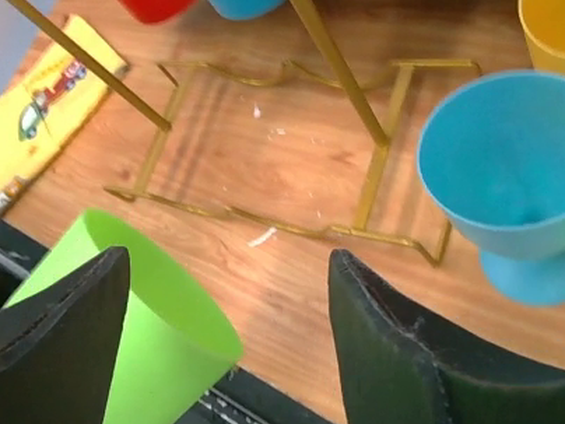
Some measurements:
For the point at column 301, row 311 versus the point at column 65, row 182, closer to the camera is the point at column 301, row 311.
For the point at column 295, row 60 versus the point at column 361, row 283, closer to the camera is the point at column 361, row 283.
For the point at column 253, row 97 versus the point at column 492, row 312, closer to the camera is the point at column 492, row 312.
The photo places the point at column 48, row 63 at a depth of 76.1 centimeters.
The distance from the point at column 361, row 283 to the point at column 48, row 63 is 77.1 centimeters.
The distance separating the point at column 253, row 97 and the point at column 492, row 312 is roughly 31.3 centimeters.
